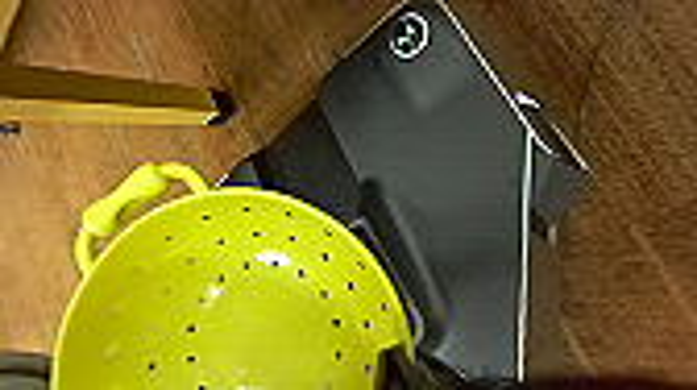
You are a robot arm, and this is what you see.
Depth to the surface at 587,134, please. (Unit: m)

0.644 metres.

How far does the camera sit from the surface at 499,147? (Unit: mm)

438 millimetres.

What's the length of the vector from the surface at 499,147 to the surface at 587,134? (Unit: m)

0.315 metres.

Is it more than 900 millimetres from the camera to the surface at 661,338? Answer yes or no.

No.

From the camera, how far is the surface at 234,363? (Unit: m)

0.138 metres.

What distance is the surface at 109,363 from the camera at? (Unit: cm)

12.5 centimetres.

